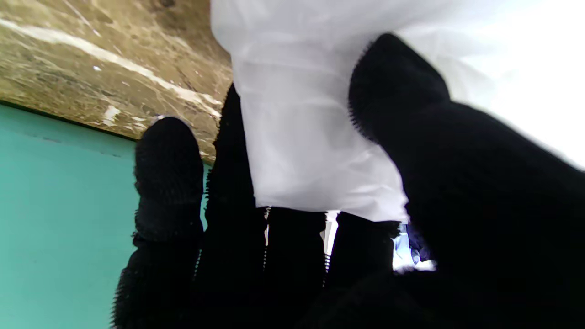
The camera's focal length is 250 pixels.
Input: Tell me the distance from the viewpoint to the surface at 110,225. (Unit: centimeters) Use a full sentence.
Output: From the lens, the surface at 110,225 is about 17.0 cm away.
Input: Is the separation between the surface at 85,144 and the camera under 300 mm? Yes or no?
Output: yes
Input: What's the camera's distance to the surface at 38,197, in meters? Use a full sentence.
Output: The surface at 38,197 is at a depth of 0.147 m.
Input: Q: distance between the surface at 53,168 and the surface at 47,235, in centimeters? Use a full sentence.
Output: The real-world distance between the surface at 53,168 and the surface at 47,235 is approximately 4.1 cm.
